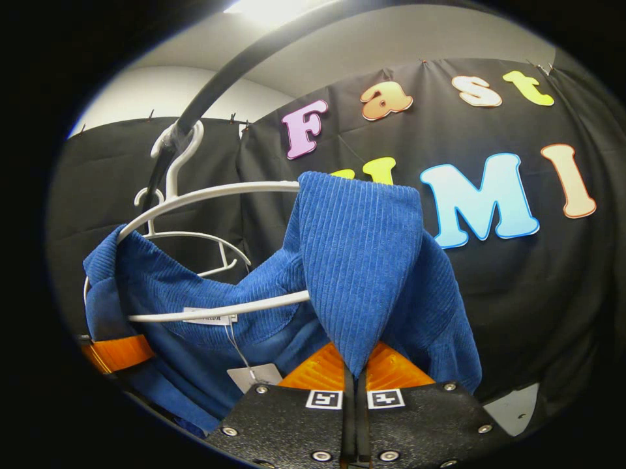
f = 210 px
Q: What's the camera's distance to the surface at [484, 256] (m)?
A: 0.464 metres
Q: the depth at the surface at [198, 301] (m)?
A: 0.166 metres
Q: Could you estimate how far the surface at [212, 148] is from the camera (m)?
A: 1.046 metres
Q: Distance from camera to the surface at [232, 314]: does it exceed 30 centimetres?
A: no
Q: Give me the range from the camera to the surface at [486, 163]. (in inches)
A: 17.7 inches
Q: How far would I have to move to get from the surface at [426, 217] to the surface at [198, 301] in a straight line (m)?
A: 0.649 metres
